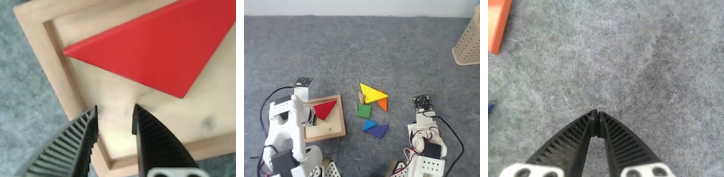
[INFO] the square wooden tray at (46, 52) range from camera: 4 in
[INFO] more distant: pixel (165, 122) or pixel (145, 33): pixel (165, 122)
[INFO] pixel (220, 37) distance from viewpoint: 4 in
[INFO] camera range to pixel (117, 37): 4 in
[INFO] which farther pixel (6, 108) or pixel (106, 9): pixel (6, 108)
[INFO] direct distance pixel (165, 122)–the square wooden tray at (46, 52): 3 in
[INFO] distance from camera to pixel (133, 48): 4 in
